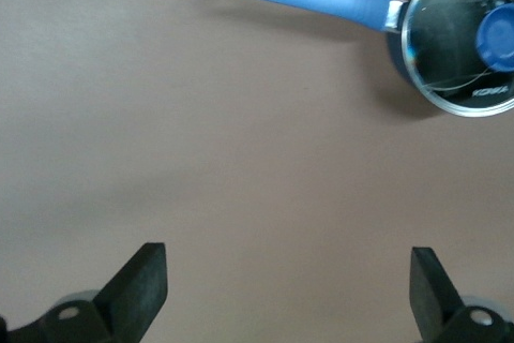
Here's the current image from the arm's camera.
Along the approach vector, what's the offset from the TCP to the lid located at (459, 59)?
Estimated 275 millimeters.
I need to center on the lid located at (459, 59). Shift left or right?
Hmm, right.
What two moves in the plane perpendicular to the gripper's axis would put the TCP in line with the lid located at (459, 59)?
Move the gripper 160 millimeters right and 94 millimeters up.
